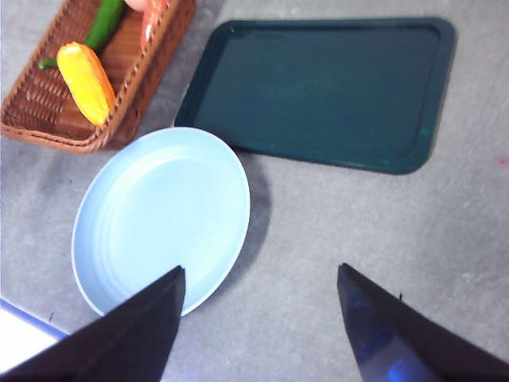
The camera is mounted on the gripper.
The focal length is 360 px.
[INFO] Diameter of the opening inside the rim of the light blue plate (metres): 0.18 meters
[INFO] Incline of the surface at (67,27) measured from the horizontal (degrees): 71°
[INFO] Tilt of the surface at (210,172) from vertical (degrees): 89°
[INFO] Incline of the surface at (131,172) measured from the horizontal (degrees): 57°
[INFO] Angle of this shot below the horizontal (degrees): 60°
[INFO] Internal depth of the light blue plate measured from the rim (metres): 0.03 meters
